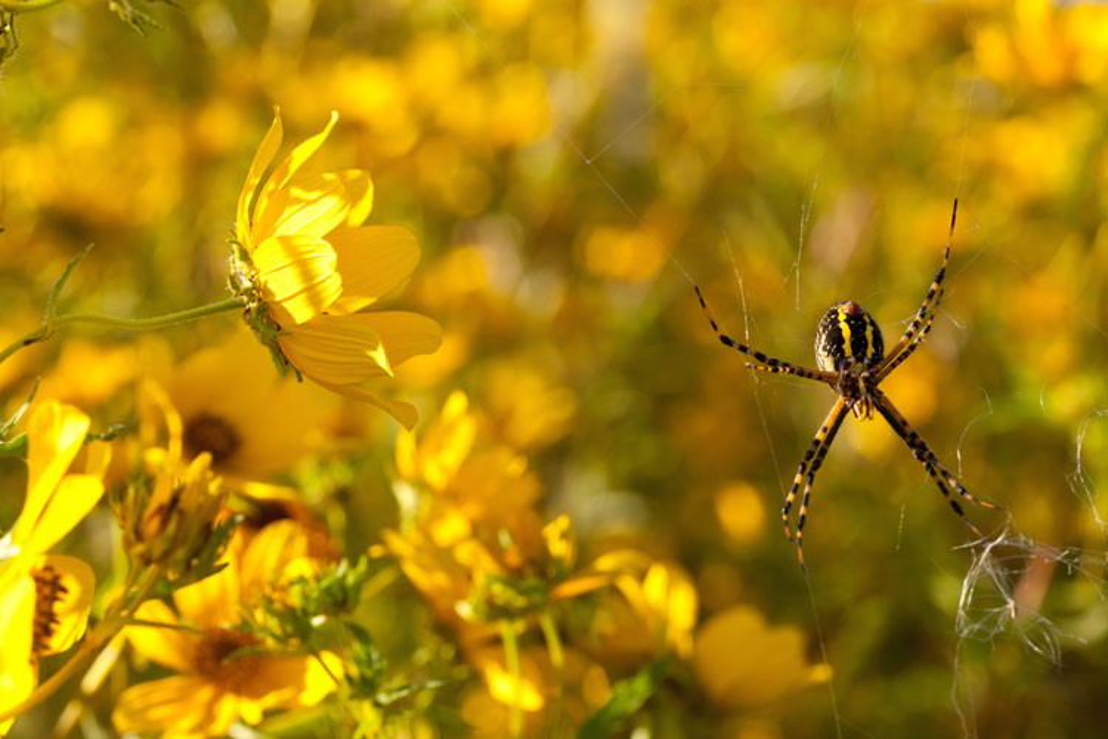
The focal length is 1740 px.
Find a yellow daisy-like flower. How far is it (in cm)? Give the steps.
Pixel: (324, 274)
Edge pixels: (265, 138), (409, 427)
Size in the image = sqrt((409 - 265)^2 + (427 - 138)^2) = 323 px
Physical size ≈ 4.3 cm
Depth = focal length * physical size / size in the image = 1740 * 4.3 / 323 = 23.2 cm
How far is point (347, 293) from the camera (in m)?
0.232
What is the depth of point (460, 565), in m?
0.274
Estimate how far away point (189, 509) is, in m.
0.219
